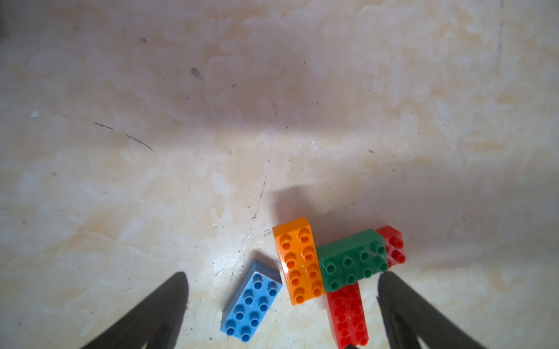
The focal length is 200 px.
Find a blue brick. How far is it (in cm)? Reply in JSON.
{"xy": [257, 291], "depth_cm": 18.4}
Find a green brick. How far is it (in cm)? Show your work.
Location: (352, 258)
Edges: (321, 271), (385, 247)
Span in pixels = √((385 - 321)² + (271 - 247)²) = 68 px
Actual span ≈ 6.2 cm
Distance = focal length · actual span / span in pixels = 200 · 6.2 / 68 = 18.2 cm
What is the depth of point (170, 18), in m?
0.16
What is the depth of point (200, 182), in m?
0.18
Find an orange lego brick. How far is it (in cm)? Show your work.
Location: (293, 233)
Edges: (289, 222), (309, 299)
Span in pixels = √((309 - 289)² + (299 - 222)²) = 80 px
Actual span ≈ 6.6 cm
Distance = focal length · actual span / span in pixels = 200 · 6.6 / 80 = 16.5 cm
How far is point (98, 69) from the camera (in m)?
0.16
